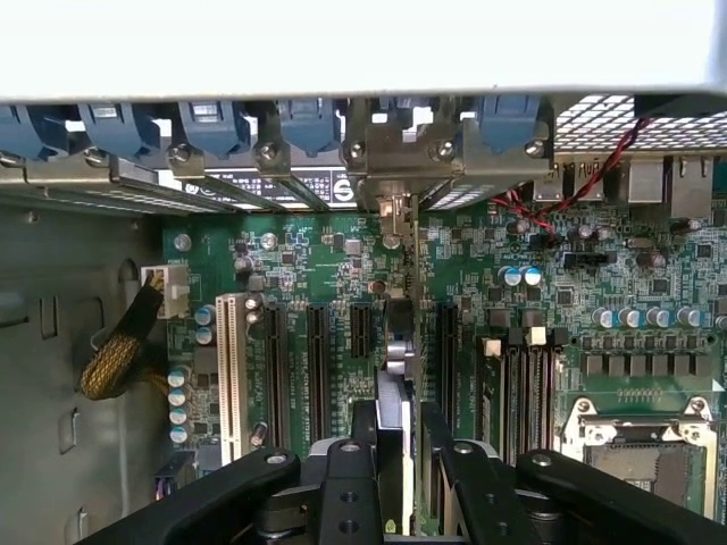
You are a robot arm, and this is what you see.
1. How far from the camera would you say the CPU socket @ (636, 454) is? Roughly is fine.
22 cm
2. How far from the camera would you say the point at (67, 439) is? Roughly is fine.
16 cm
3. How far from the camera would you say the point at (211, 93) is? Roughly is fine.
6 cm
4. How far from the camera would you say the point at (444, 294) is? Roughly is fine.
21 cm
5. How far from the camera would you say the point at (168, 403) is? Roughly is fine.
23 cm
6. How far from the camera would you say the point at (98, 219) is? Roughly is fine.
18 cm
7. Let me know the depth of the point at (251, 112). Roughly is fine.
10 cm
